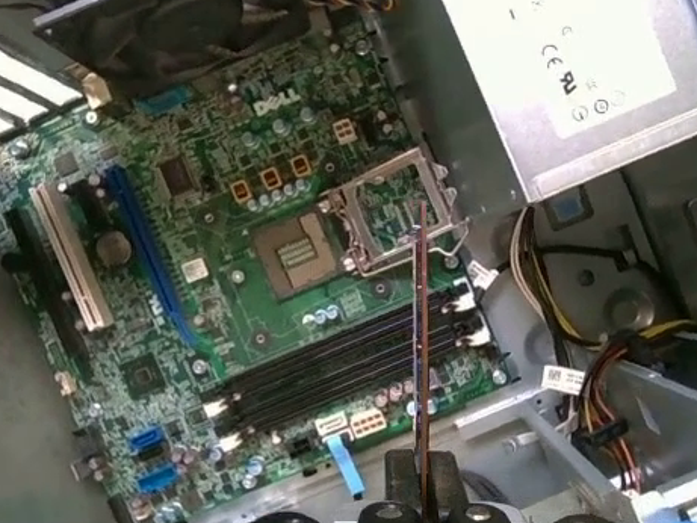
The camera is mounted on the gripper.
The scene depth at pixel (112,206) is 35.0 cm.
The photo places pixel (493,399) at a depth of 34.9 cm.
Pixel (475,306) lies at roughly 33.1 cm from the camera.
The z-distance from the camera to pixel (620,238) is 34.6 cm.
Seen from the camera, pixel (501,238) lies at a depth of 34.8 cm.
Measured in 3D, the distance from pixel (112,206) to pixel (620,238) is 29.7 cm.
